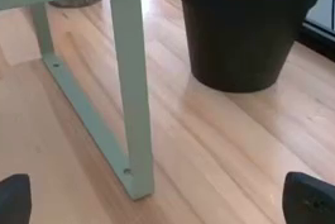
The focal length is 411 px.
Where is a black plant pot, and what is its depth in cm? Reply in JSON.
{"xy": [248, 10], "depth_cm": 30.1}
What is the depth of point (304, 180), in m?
0.100
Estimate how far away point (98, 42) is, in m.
0.457
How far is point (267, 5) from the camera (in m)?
0.296
